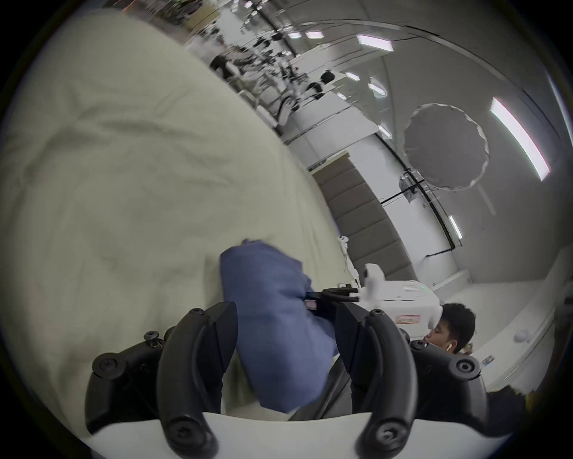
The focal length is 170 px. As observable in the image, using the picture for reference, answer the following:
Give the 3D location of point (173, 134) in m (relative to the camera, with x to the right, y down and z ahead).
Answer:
(-0.153, -0.129, 0.173)

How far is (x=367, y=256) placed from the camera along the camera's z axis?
3.154 ft

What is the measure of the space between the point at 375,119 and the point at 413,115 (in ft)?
29.667

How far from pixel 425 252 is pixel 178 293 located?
779.0 cm

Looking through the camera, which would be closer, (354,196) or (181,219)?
(181,219)

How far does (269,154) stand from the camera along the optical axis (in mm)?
537

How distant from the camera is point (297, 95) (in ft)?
6.070

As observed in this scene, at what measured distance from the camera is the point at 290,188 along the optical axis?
541mm

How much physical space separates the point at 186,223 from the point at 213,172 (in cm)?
11.0

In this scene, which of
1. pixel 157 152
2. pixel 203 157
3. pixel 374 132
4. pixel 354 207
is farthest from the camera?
pixel 374 132

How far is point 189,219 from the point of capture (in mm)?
152

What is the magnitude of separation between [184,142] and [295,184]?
490mm

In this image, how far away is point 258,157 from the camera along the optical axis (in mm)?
426

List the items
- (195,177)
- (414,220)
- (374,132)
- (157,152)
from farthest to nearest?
(414,220), (374,132), (195,177), (157,152)

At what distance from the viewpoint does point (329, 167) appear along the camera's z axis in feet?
4.279

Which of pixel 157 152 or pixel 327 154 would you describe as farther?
pixel 327 154

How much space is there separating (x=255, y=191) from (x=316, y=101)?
4.355 meters

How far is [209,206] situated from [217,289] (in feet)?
0.322

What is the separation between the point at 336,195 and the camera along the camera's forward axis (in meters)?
1.188

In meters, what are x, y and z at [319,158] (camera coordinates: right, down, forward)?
(0.570, -1.259, 2.785)

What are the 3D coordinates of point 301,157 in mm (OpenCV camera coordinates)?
(281, -1389, 3033)

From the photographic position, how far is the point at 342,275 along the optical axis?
61.3 cm

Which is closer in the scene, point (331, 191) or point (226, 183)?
point (226, 183)
